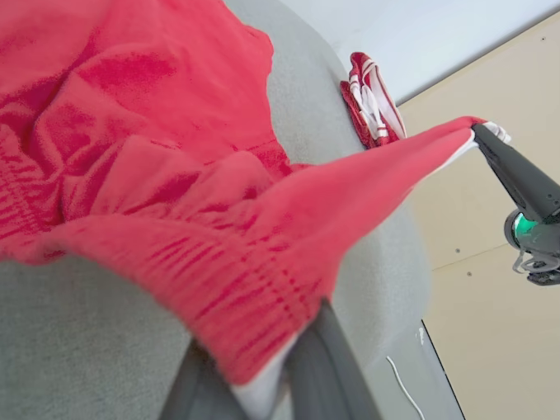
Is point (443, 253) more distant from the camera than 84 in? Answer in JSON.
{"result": false}
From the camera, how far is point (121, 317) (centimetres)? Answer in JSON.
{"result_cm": 17.3}
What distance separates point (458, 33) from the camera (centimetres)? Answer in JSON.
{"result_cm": 116.4}
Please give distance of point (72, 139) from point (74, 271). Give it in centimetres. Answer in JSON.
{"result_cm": 5.3}
